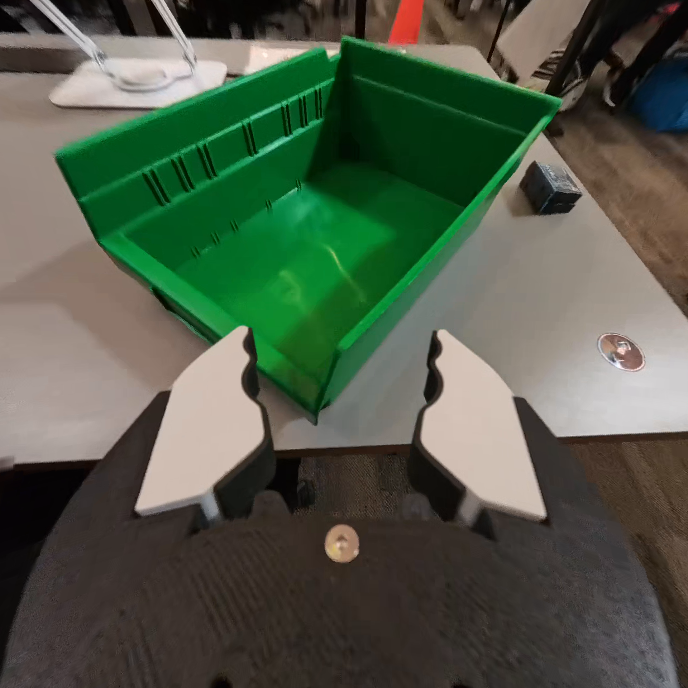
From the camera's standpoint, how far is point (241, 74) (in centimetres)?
47.9

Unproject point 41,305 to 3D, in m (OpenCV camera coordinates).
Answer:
(-0.248, -0.032, 0.236)

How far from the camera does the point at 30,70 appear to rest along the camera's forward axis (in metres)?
0.460

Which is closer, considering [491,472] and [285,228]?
[491,472]

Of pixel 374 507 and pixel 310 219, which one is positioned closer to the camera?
pixel 310 219

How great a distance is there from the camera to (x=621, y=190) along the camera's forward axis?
1559mm

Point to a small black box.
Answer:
(551, 190)

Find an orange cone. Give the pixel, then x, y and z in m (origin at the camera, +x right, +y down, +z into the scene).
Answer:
(405, 18), at (0.465, -2.448, 2.173)

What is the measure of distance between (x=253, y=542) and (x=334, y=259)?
24.7 centimetres

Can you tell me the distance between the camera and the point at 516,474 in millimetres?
67

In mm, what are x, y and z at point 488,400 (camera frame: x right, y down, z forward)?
(44, 17, 87)

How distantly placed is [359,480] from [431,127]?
31.60 inches

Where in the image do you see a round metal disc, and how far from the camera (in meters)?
(620,352), 0.231 meters

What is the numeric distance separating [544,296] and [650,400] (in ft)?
0.348

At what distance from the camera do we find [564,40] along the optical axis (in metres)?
1.796

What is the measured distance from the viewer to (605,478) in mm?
841

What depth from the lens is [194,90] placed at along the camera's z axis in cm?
43.5

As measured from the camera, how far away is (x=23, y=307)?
0.768 feet

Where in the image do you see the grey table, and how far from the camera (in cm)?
(521,297), 25.6 cm

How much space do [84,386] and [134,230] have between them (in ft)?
0.386

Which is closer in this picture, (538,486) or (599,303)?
(538,486)
